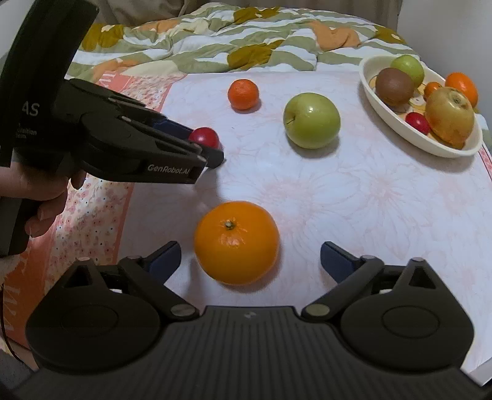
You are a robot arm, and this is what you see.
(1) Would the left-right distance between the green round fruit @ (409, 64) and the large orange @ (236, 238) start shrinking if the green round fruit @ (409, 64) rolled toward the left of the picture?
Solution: Yes
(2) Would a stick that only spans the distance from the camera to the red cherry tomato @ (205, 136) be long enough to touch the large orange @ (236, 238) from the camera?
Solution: Yes
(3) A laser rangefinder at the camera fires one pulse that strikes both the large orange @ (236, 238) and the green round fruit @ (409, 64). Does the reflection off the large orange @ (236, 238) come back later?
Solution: No
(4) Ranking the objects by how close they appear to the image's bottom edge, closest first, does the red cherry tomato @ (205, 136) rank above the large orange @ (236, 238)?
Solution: No
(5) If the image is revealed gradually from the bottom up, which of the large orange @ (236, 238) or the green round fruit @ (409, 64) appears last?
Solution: The green round fruit
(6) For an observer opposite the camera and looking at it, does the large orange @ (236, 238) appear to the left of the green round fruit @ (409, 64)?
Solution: No
